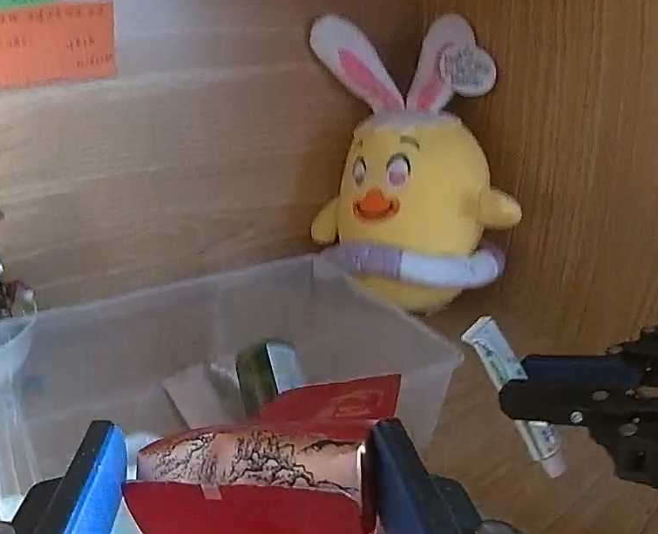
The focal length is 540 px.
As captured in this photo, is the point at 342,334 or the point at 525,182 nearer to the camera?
the point at 342,334

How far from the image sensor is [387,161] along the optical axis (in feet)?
1.470

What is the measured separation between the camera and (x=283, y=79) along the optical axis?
473 millimetres

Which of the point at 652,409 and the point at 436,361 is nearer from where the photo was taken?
the point at 652,409

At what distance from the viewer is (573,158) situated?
1.391 ft

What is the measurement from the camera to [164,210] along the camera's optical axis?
1.488 feet

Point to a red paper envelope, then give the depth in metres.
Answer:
(257, 518), 0.102 metres

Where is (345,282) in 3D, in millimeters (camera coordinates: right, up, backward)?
(12, -11, -388)

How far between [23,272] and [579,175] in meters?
0.478

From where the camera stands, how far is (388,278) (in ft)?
1.423

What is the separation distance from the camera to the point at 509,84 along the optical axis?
45.9 centimetres

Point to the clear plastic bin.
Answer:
(4, 396)

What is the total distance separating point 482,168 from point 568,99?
0.101 metres

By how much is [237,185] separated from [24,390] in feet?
0.868

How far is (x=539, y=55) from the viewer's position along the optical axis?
42.3 cm

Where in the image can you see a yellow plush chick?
[414, 205]

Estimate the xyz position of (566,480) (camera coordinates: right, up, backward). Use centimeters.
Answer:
(16.2, -13.6, -30.9)

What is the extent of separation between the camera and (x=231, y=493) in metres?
0.101

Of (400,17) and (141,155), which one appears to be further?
(400,17)

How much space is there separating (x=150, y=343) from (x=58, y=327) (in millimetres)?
68
